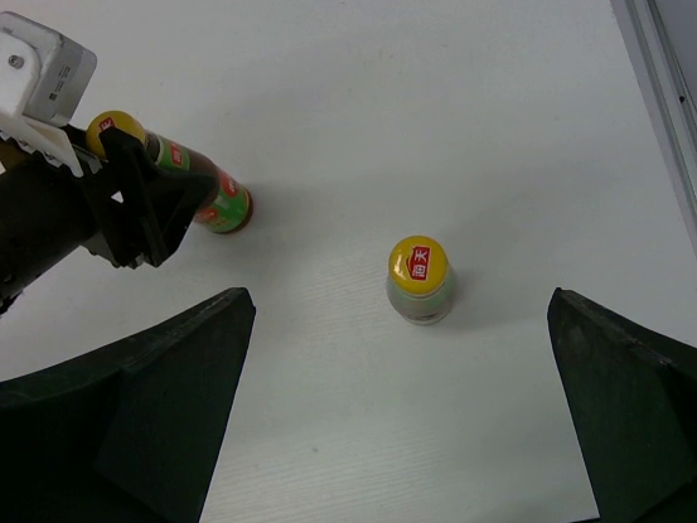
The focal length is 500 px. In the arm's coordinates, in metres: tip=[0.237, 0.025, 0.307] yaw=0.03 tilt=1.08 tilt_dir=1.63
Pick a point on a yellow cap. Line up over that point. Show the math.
Yellow cap: pixel (419, 261)
Going straight down, the gripper lands at: (421, 323)
Error right in the image ≈ 0.004 m
Error up in the image ≈ 0.029 m
Image right, in the arm's axes = (cos(yaw), sin(yaw)) = (cos(0.03), sin(0.03)) = (1.000, 0.030)
Image up, in the arm's axes = (-sin(yaw), cos(yaw)) = (-0.030, 1.000)
Move = error right × image right + error up × image up = 0.004 × (1.000, 0.030) + 0.029 × (-0.030, 1.000) = (0.003, 0.029) m
Target = tip + move = (0.237, 0.025) + (0.003, 0.029) = (0.240, 0.054) m
Length of the move = √(0.003² + 0.029²) = 0.029 m
Lined up before moving (within 0.02 m)? 0.029 ≥ 0.02, so no
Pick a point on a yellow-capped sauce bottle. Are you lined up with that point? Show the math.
Yellow-capped sauce bottle: pixel (226, 211)
Going straight down, the gripper lands at: (421, 323)
Error right in the image ≈ -0.169 m
Error up in the image ≈ 0.098 m
Image right, in the arm's axes = (cos(yaw), sin(yaw)) = (cos(0.03), sin(0.03)) = (1.000, 0.030)
Image up, in the arm's axes = (-sin(yaw), cos(yaw)) = (-0.030, 1.000)
Move = error right × image right + error up × image up = -0.169 × (1.000, 0.030) + 0.098 × (-0.030, 1.000) = (-0.172, 0.093) m
Target = tip + move = (0.237, 0.025) + (-0.172, 0.093) = (0.065, 0.118) m
Length of the move = √((-0.172)² + 0.093²) = 0.196 m
Lined up (within 0.02 m)? 0.196 ≥ 0.02, so no
